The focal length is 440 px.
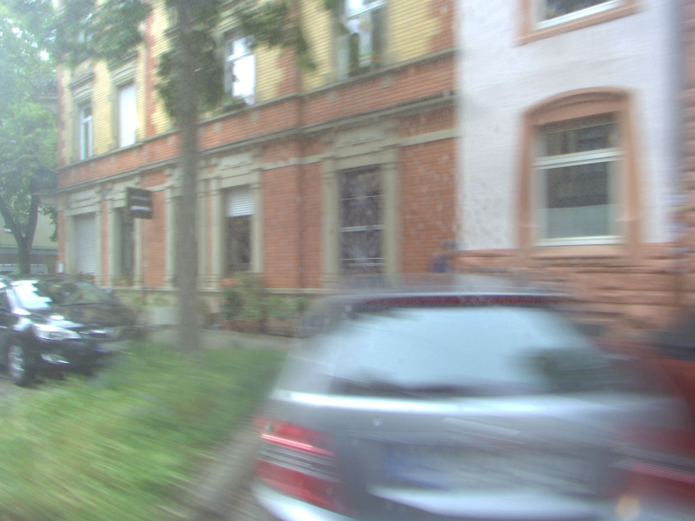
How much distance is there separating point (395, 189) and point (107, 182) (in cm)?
1047

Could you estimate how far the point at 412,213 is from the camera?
27.2 ft

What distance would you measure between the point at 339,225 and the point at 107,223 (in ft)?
29.8

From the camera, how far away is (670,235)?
6214 mm

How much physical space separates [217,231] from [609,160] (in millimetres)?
8397

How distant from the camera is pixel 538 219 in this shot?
737cm

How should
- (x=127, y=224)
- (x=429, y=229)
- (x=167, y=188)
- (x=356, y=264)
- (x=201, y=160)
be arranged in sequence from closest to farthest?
(x=201, y=160), (x=429, y=229), (x=356, y=264), (x=167, y=188), (x=127, y=224)

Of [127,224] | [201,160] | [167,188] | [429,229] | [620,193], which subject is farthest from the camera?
[127,224]

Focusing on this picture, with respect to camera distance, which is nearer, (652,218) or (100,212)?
(652,218)

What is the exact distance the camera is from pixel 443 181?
7.97 meters

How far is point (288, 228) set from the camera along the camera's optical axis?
9.77 metres

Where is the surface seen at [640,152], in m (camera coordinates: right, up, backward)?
(4.16, 1.47, -6.41)

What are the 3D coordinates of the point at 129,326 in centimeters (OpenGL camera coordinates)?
(-326, -95, -647)

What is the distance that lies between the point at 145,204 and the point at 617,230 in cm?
1111

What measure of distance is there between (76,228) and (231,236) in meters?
8.09

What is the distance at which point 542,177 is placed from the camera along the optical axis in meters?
7.34

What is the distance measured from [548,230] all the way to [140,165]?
11.1 meters

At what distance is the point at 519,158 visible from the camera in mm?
7286

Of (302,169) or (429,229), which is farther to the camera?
(302,169)

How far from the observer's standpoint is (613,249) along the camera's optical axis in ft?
21.9

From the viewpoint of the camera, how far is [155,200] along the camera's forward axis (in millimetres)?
12491

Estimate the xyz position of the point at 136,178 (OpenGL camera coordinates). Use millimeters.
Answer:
(-6372, 2387, -13127)

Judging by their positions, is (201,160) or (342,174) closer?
(201,160)
